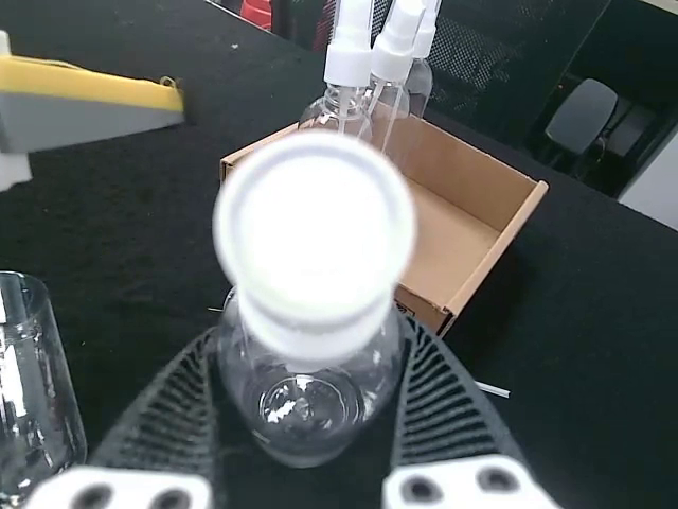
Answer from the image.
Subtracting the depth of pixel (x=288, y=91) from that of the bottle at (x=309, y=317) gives -34.4 centimeters.
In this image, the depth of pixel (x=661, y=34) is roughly 116.0 centimeters.
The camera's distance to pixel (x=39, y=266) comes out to 26.1 centimeters.
